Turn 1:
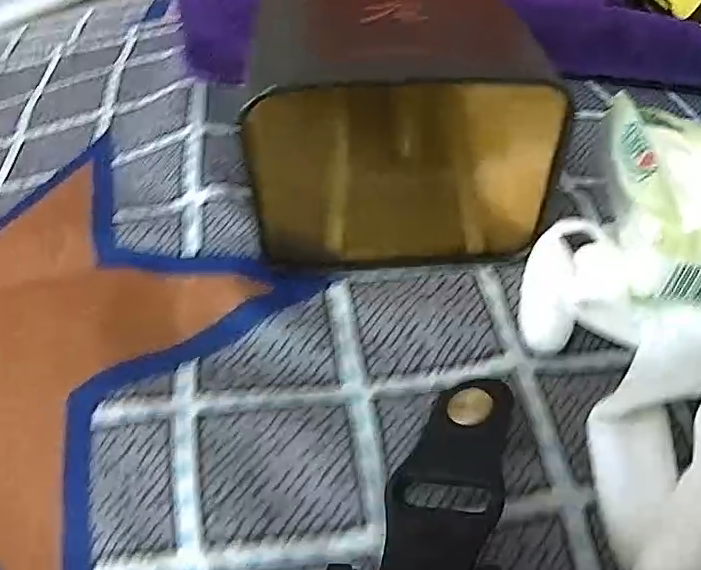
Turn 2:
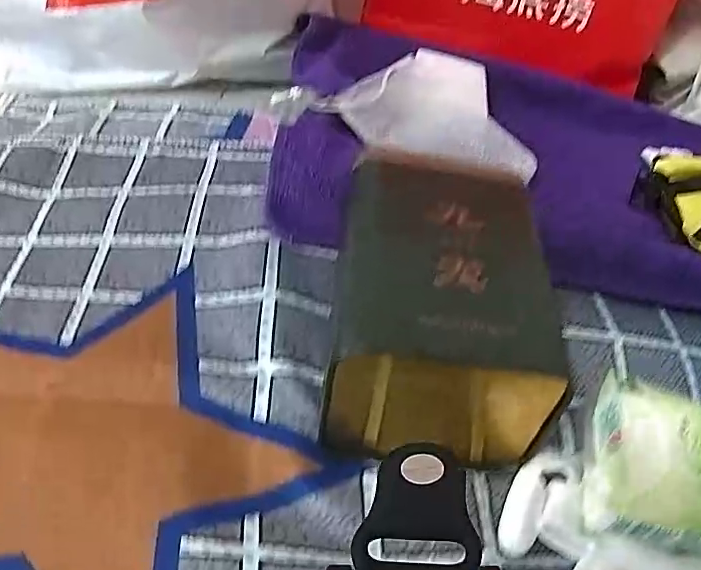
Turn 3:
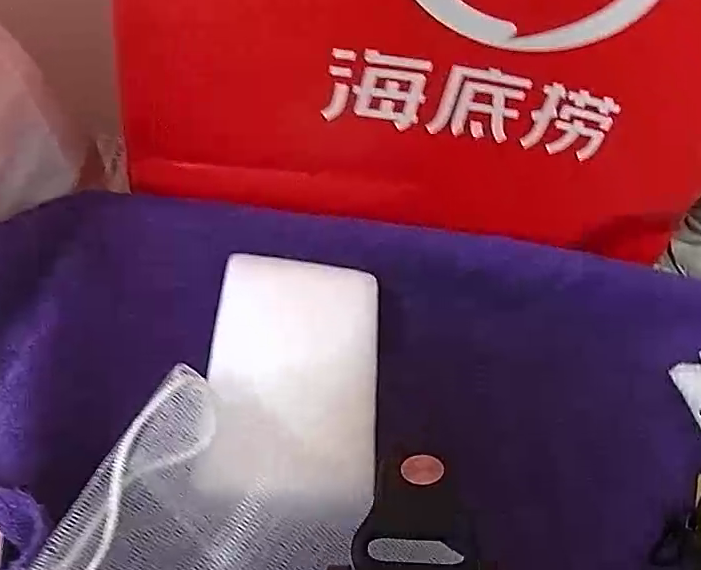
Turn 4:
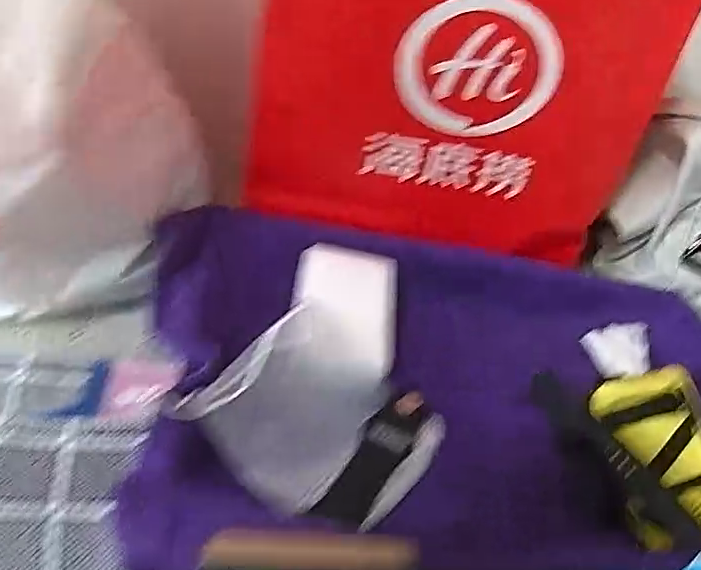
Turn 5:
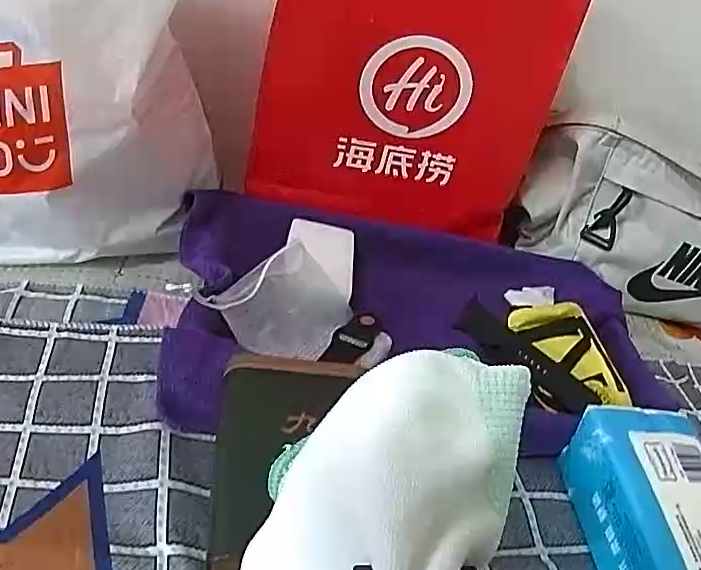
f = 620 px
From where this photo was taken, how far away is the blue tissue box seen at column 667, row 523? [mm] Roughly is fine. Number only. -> 281
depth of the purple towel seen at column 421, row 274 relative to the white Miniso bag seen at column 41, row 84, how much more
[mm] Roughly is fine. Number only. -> 191
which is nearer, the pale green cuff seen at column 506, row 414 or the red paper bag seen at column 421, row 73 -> pale green cuff
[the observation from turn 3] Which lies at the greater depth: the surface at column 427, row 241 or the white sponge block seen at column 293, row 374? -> surface at column 427, row 241
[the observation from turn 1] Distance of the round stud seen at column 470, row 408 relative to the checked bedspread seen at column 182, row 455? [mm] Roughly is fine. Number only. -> 68
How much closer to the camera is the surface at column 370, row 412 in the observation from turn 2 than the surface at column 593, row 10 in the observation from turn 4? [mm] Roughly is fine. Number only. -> 82
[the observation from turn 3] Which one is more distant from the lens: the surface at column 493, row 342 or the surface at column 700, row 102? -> surface at column 493, row 342
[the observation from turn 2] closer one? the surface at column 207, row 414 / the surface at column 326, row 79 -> surface at column 207, row 414
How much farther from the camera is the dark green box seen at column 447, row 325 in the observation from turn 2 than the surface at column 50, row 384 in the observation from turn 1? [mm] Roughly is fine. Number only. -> 40
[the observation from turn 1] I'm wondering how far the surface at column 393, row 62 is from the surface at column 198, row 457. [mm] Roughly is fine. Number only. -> 102
